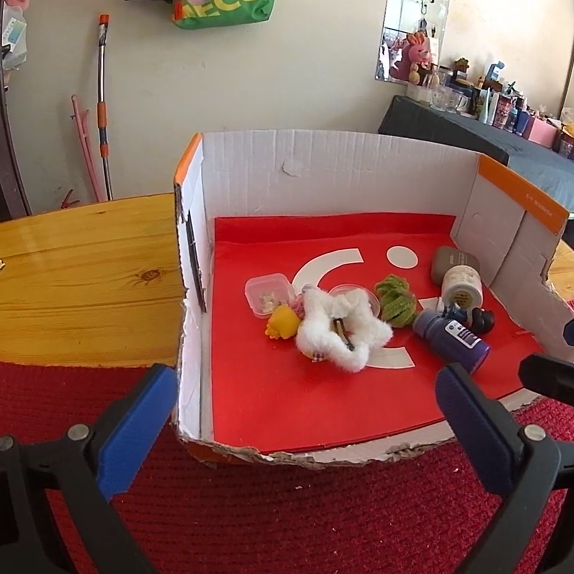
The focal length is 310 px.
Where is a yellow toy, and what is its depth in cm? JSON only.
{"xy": [282, 322], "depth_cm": 20.6}
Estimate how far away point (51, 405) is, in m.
0.15
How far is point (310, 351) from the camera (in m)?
0.18
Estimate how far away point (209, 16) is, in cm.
68.9
